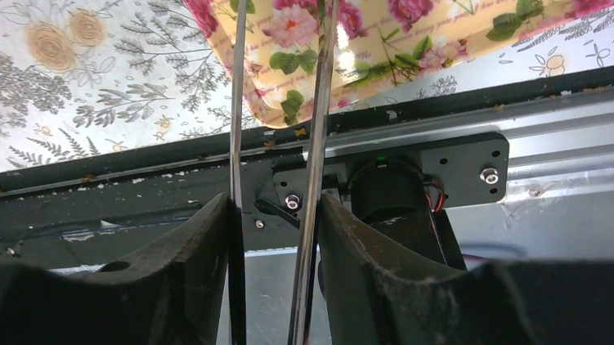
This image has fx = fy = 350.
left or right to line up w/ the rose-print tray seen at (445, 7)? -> right
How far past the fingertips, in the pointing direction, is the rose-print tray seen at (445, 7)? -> roughly 148 millimeters
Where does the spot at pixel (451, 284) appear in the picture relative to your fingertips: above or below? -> below
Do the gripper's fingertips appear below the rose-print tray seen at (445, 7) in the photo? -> yes
